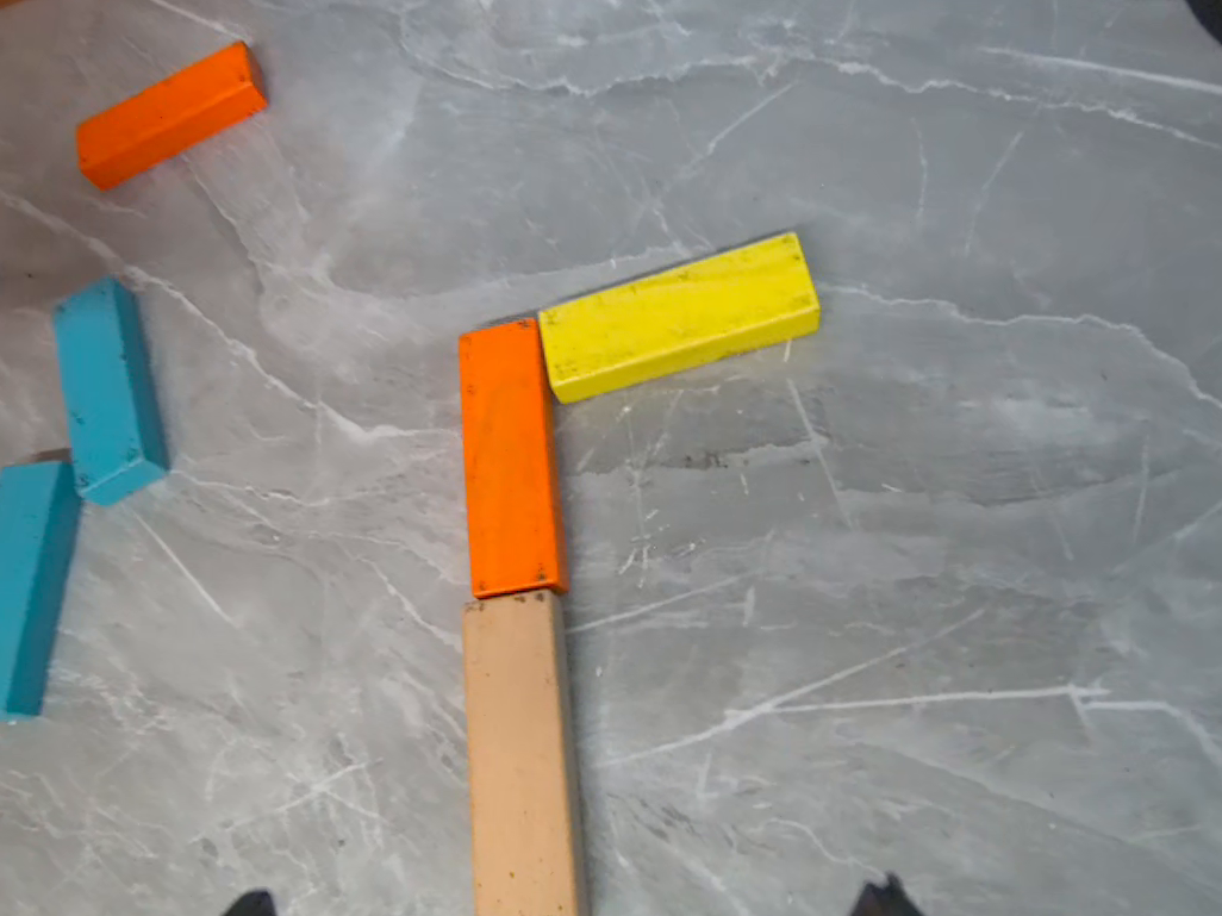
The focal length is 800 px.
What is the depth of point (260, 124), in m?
0.37
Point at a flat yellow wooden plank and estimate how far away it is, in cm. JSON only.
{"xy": [677, 316], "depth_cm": 26.6}
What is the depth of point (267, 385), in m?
0.32
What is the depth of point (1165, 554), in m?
0.22
